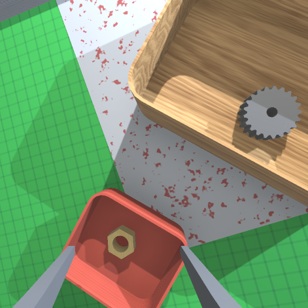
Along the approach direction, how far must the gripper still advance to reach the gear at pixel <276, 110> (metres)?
0.058

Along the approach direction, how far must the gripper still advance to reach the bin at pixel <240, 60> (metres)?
0.088

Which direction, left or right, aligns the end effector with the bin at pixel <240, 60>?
right

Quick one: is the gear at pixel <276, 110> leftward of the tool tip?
no

